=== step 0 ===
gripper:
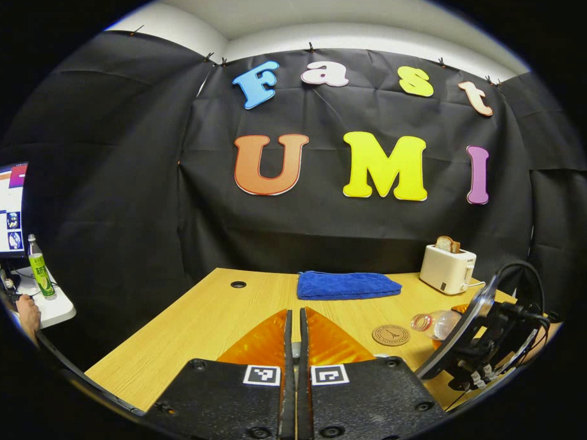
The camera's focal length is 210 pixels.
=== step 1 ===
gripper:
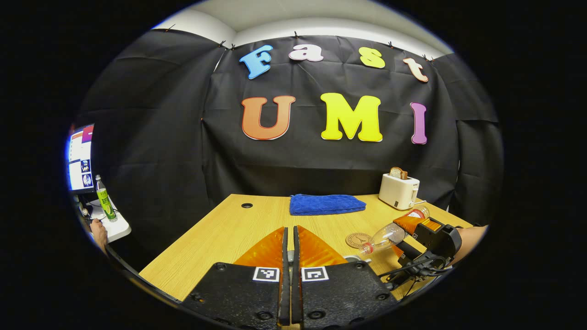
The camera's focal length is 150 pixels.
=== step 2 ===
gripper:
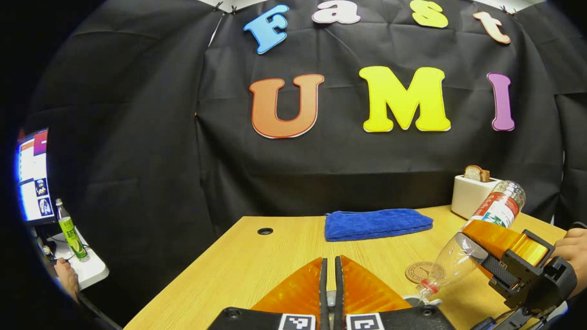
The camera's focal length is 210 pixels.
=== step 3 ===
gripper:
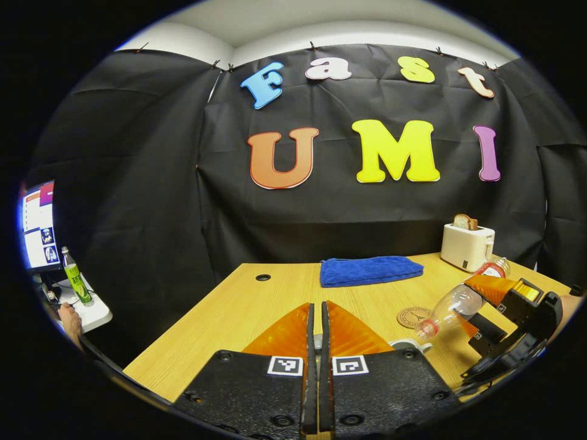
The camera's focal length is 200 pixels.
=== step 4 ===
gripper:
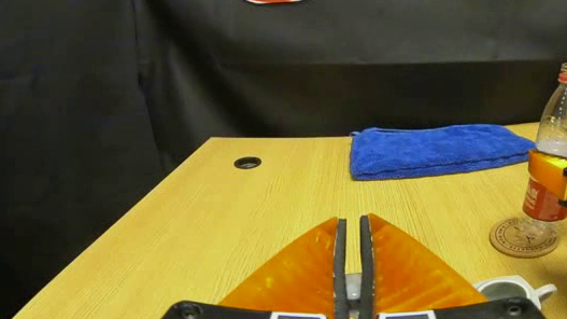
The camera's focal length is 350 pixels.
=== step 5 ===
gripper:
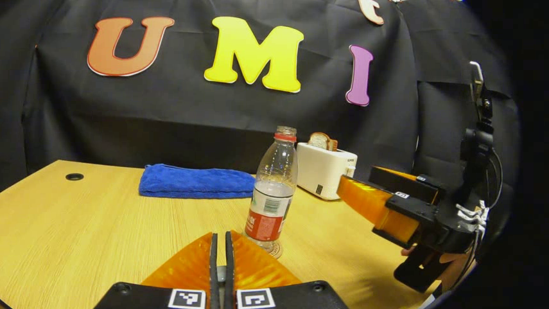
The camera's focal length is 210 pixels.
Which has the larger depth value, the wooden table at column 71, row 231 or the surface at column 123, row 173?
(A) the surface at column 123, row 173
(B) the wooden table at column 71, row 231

A

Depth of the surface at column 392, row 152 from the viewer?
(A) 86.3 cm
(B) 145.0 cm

A

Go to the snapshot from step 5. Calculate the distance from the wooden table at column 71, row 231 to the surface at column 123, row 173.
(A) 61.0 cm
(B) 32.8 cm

B

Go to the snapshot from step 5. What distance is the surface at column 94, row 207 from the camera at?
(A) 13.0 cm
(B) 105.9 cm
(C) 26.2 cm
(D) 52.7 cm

C

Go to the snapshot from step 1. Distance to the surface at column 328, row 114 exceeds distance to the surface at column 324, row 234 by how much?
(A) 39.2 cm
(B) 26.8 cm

B

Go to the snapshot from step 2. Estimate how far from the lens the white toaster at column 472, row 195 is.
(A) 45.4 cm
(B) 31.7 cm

A

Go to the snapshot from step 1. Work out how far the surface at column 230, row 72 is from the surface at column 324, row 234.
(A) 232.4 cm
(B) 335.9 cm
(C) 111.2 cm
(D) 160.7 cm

C

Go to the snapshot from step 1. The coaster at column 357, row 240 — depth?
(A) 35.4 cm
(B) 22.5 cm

A

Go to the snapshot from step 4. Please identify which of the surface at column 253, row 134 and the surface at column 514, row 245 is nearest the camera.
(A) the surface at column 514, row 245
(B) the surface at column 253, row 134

A

